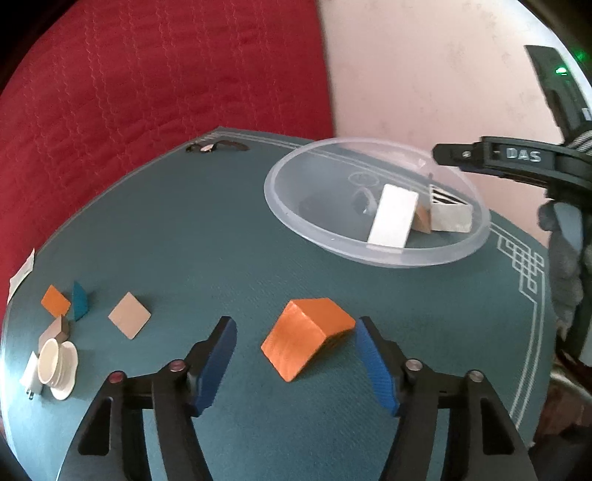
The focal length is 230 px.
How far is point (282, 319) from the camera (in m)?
0.122
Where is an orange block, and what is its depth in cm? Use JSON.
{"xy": [307, 339], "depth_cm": 11.1}
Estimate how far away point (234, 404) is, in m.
0.110
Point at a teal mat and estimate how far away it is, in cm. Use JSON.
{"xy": [222, 229], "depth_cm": 21.9}
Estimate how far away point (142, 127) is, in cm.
40.9
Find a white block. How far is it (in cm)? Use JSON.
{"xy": [394, 215], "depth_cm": 16.8}
